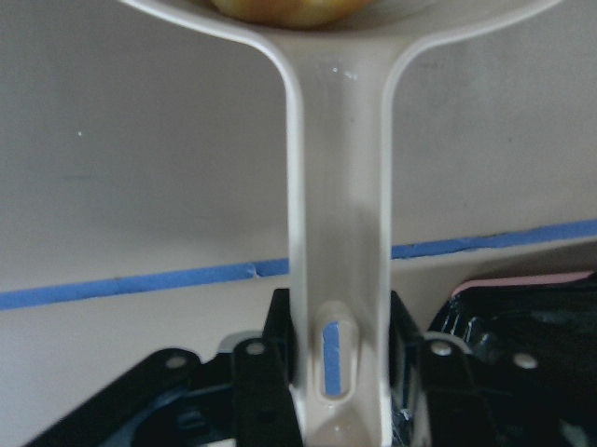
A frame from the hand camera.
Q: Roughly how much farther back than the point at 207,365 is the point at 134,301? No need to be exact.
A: 103mm
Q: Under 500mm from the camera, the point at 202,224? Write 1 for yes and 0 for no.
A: 1
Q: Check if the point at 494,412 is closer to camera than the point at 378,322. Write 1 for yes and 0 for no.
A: 1
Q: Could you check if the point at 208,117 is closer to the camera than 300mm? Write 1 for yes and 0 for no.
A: 1
